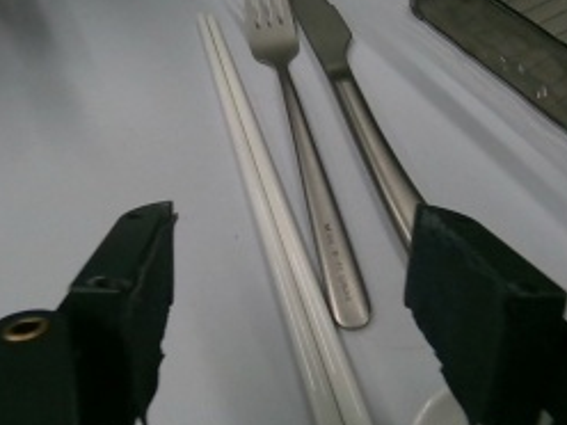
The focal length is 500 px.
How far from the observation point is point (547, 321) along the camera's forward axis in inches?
2.83

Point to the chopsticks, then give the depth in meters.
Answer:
(277, 236), 0.184 meters

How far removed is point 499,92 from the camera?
0.215 m

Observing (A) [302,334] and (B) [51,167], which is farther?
(B) [51,167]

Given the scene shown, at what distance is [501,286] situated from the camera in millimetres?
73

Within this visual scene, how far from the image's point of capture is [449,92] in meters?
0.217

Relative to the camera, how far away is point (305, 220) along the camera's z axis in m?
0.188

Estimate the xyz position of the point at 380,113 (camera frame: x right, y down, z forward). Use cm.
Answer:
(4.1, -4.2, 21.3)

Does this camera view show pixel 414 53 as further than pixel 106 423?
Yes

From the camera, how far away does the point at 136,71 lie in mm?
241

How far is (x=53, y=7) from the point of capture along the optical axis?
0.277m

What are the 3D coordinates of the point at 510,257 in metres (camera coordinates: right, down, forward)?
(0.035, 0.007, 0.081)

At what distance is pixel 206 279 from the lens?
6.92 inches

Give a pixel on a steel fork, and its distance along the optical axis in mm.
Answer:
[302,145], 203 mm

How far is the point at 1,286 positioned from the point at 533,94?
0.221m

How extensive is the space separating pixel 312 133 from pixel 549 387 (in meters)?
0.149

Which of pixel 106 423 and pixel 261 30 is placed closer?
pixel 106 423

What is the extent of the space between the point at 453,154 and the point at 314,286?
0.079m

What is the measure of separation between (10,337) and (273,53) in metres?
0.200
